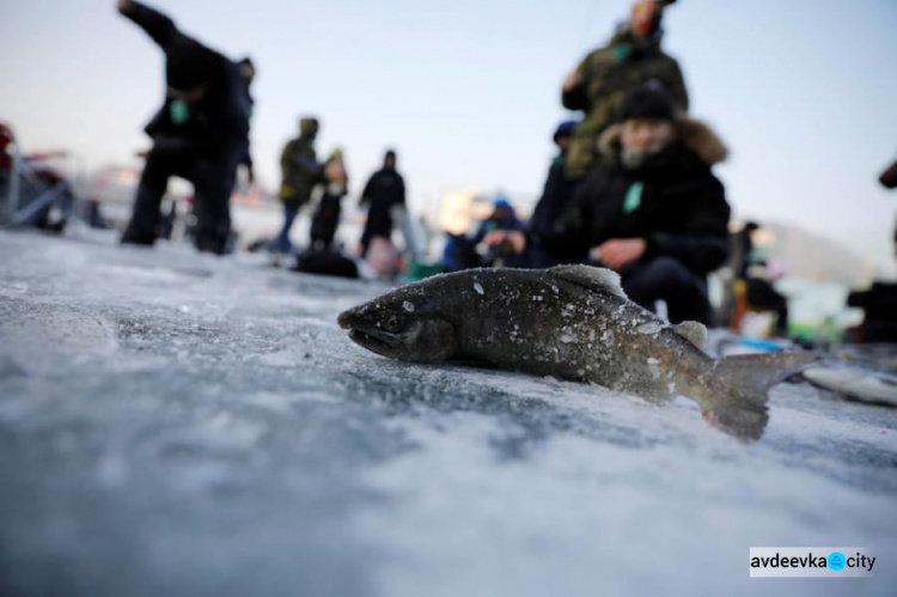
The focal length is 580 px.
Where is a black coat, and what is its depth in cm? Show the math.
Location: (657, 218)
Edge pixels: (532, 235), (728, 206)
Apparent span = sqrt((728 - 532)^2 + (235 - 206)^2) = 198 px
True span ≈ 75.3 cm
Distance = focal length * true span / apparent span = 580 * 75.3 / 198 = 220.6 cm
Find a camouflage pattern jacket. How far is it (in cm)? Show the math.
Location: (612, 90)
Edge pixels: (567, 172), (659, 37)
Apparent span = sqrt((659 - 567)^2 + (172 - 37)^2) = 163 px
True span ≈ 84.8 cm
Distance = focal length * true span / apparent span = 580 * 84.8 / 163 = 301.7 cm
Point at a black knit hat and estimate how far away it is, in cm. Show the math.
Location: (646, 105)
Edge pixels: (620, 107), (672, 105)
Apparent span = sqrt((672 - 620)^2 + (107 - 105)^2) = 52 px
True span ≈ 19.2 cm
Distance = focal length * true span / apparent span = 580 * 19.2 / 52 = 214.2 cm
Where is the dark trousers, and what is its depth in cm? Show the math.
Location: (205, 195)
Edge pixels: (130, 217), (233, 177)
Apparent span = sqrt((233 - 130)^2 + (217 - 177)^2) = 110 px
True span ≈ 65.9 cm
Distance = focal length * true span / apparent span = 580 * 65.9 / 110 = 347.5 cm
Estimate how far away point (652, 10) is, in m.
2.867
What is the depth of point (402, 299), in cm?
109.7
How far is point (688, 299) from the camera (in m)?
2.089
